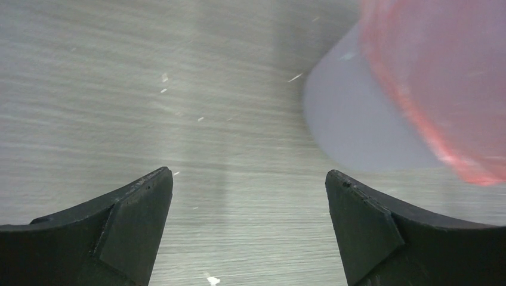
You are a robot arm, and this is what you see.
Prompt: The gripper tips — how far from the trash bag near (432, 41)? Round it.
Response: 7 inches away.

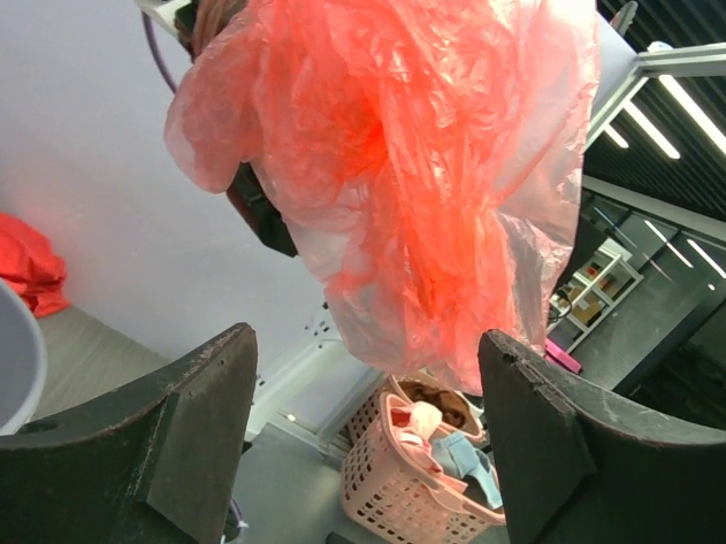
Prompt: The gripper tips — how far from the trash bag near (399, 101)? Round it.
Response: 3 inches away.

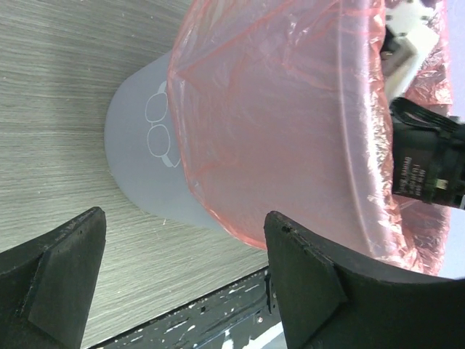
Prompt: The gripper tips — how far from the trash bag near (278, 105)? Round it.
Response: 3 inches away.

